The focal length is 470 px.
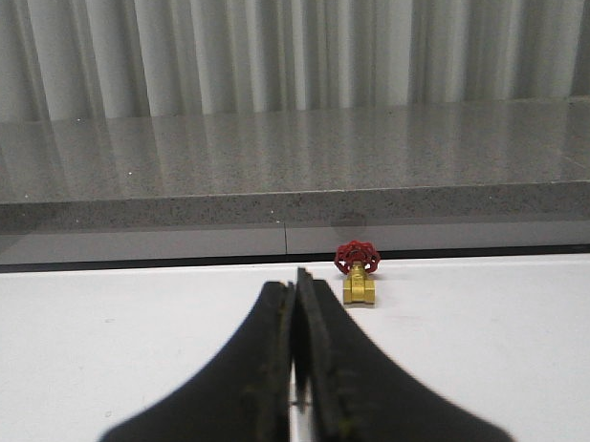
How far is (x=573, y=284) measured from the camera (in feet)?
1.68

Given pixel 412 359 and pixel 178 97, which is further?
pixel 178 97

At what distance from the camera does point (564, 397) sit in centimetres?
37.1

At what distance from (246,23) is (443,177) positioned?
25.50 inches

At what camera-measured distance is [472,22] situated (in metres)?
1.00

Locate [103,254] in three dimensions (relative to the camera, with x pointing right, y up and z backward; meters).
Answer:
(-0.253, -0.044, -0.625)

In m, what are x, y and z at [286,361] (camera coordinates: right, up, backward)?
(-0.002, -0.025, -0.084)

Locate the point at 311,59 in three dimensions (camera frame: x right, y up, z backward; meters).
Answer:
(0.036, 0.356, -1.022)

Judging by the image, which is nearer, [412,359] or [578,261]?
[412,359]

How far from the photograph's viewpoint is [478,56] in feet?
3.42

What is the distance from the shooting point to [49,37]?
1.06 meters

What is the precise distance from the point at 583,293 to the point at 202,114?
0.88m

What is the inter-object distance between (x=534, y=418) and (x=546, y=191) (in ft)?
0.91

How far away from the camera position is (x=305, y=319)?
0.10 metres

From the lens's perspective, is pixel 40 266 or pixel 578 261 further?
pixel 40 266

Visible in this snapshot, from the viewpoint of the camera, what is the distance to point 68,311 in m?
0.54

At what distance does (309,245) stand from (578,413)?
0.34 meters

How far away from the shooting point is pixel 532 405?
0.37 metres

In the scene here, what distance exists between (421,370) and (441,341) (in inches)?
1.86

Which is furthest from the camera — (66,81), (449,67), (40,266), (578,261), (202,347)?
(66,81)

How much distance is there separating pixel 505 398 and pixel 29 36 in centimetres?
121.4

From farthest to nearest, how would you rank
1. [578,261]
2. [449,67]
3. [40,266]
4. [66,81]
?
[66,81]
[449,67]
[40,266]
[578,261]

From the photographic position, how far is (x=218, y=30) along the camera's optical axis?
3.383 ft
